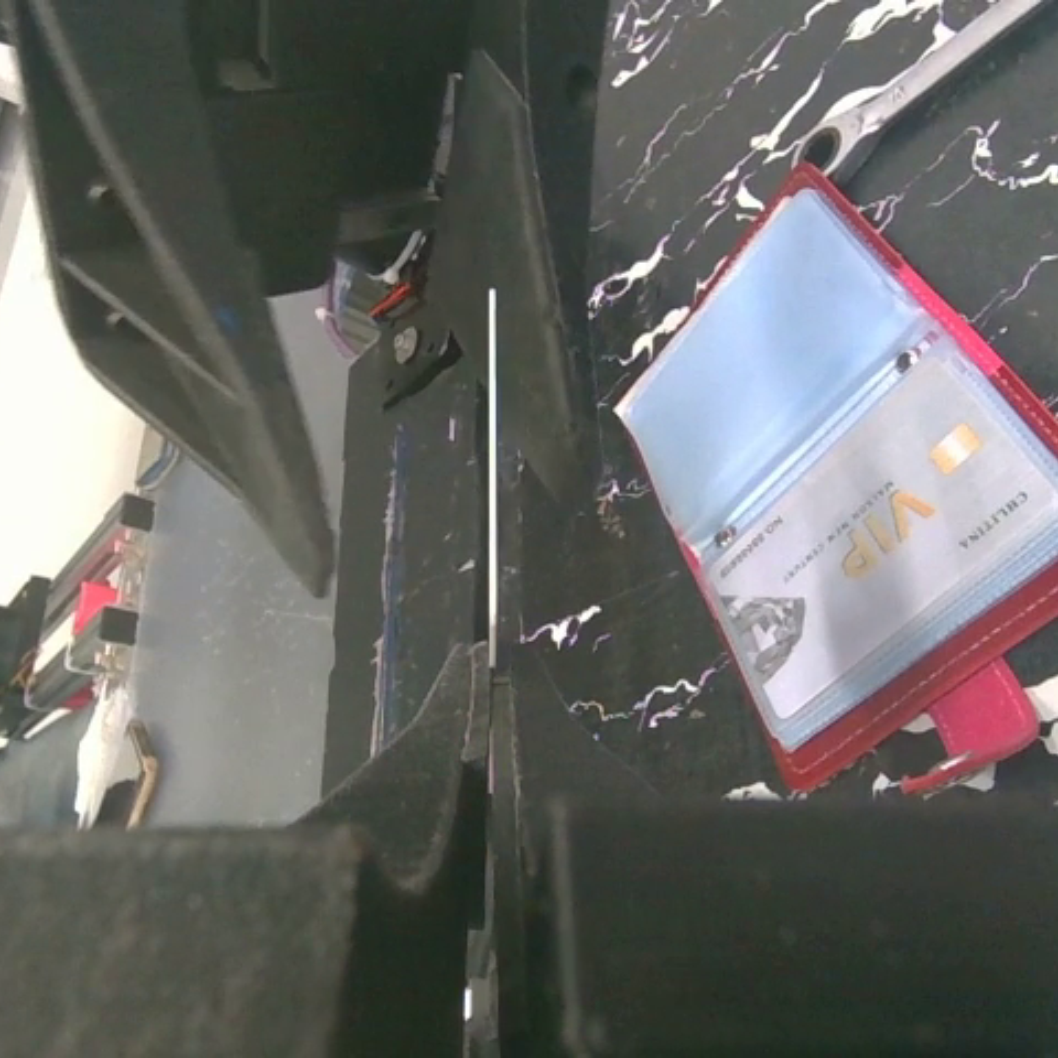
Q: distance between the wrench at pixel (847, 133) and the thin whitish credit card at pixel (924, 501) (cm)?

About 12.5 cm

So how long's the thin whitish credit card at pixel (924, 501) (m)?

About 0.087 m

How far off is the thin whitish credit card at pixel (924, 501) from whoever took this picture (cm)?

About 22.9 cm

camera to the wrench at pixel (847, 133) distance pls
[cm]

About 28.4 cm

